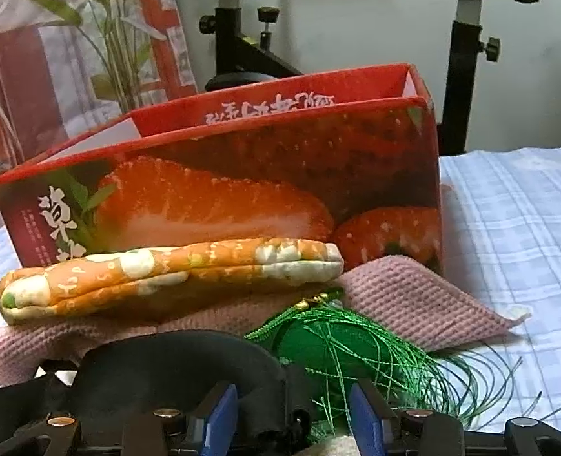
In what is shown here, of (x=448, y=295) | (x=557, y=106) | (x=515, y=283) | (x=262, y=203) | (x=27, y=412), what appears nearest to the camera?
(x=27, y=412)

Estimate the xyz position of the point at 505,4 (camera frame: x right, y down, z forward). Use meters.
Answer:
(0.574, -0.599, 1.064)

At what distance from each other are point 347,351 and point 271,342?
1.57 inches

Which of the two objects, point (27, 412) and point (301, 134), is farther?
point (301, 134)

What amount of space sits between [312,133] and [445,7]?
3.705 ft

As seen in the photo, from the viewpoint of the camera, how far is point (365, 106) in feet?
0.77

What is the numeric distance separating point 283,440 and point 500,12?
127.6cm

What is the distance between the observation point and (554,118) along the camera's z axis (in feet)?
3.70

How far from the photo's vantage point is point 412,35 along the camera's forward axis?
1213 millimetres

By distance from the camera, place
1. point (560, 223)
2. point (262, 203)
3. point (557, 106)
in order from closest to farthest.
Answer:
point (262, 203), point (560, 223), point (557, 106)

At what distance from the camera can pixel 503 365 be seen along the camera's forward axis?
0.752 feet

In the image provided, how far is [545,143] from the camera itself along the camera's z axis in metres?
1.17

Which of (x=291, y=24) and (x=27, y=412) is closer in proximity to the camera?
(x=27, y=412)

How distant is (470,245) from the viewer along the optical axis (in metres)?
0.35

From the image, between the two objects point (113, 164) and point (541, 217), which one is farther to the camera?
point (541, 217)

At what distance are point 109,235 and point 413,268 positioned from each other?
0.623ft

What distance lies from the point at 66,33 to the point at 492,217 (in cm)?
81.3

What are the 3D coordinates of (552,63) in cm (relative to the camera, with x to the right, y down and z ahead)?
(70.4, -45.0, 106.9)

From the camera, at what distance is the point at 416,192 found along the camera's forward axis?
0.811 feet

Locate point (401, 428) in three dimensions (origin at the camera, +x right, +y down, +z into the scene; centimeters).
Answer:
(2.4, 3.9, 8.8)

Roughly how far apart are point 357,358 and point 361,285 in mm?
56

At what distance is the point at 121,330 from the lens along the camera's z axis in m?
0.26

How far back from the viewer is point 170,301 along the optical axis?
23.7 centimetres
